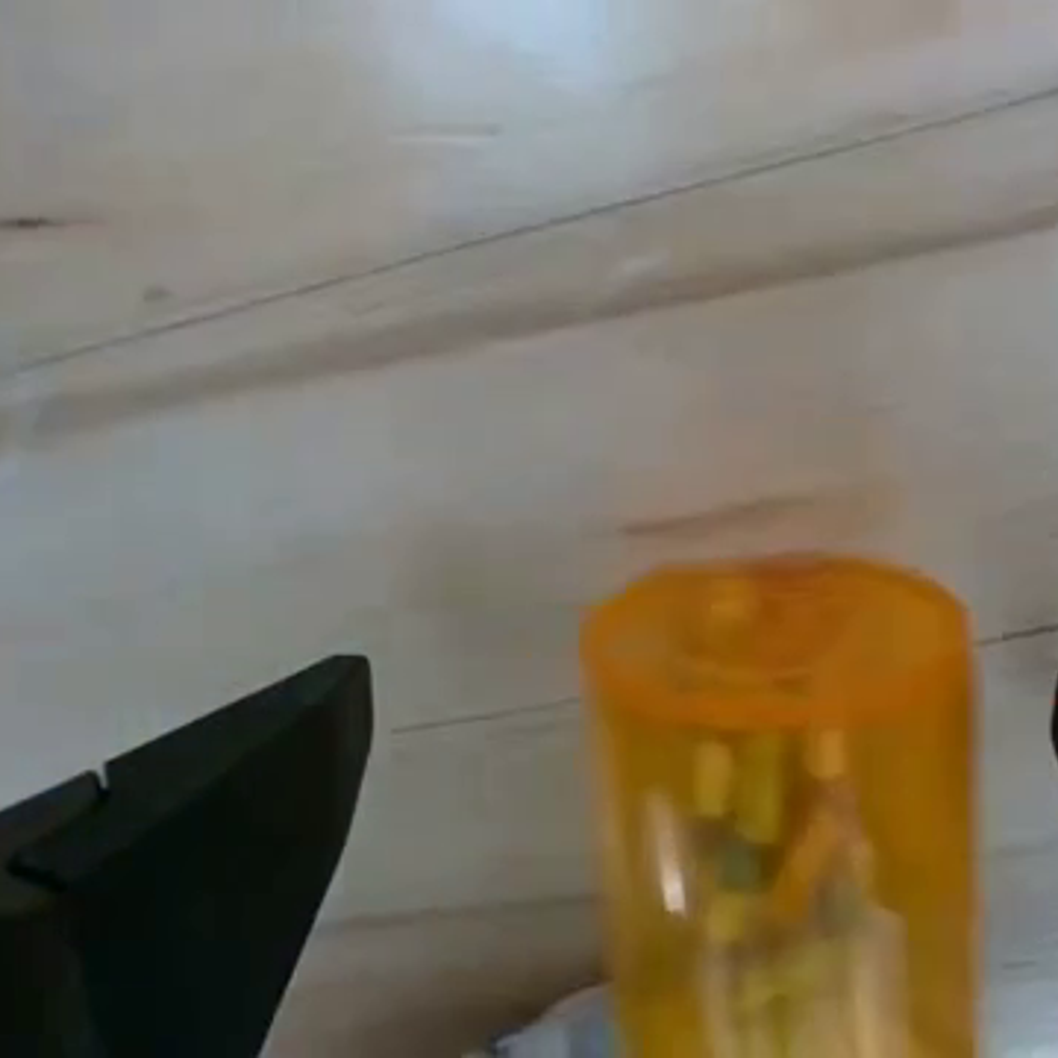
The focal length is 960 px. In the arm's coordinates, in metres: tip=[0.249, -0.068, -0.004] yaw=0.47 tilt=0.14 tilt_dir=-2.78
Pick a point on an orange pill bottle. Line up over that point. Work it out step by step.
Orange pill bottle: at (780, 792)
Going straight down, the gripper lands at: (721, 693)
Gap right in the picture ≈ 0.008 m
Gap up in the picture ≈ -0.012 m
Picture right, in the arm's axes = (cos(yaw), sin(yaw)) = (cos(0.47), sin(0.47)) = (0.892, 0.453)
Picture up, in the arm's axes = (-sin(yaw), cos(yaw)) = (-0.453, 0.892)
Move = gap right × picture right + gap up × picture up = 0.008 × (0.892, 0.453) + (-0.012) × (-0.453, 0.892) = (0.013, -0.007) m
Target = tip + move = (0.249, -0.068) + (0.013, -0.007) = (0.262, -0.075) m
Distance to move = √(0.013² + (-0.007)²) = 0.015 m
Lined up before the move (within 0.02 m)? 0.015 < 0.02, so yes
